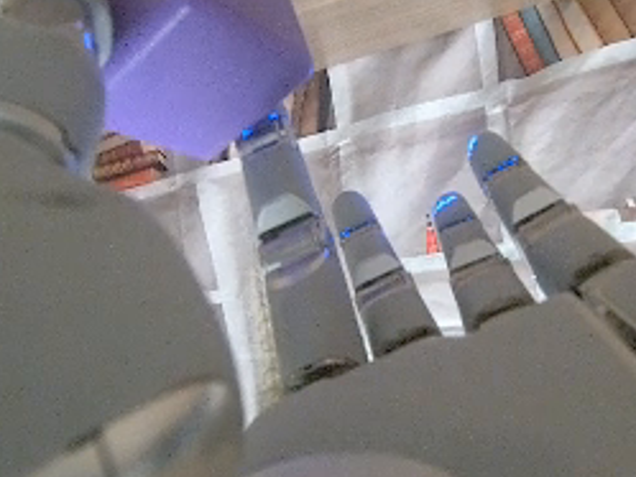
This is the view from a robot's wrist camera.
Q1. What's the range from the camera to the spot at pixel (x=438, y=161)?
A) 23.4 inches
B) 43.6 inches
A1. A

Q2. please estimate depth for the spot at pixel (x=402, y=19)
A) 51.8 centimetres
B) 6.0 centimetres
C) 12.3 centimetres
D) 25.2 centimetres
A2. A

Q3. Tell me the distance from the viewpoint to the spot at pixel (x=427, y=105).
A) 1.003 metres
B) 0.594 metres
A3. B

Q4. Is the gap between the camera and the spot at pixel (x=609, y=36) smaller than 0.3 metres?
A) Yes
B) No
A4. B

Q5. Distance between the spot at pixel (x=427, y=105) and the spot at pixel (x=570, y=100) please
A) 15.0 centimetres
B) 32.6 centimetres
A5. A

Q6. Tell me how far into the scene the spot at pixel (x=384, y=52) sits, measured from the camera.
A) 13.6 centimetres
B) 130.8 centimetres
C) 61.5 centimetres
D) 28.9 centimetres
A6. C

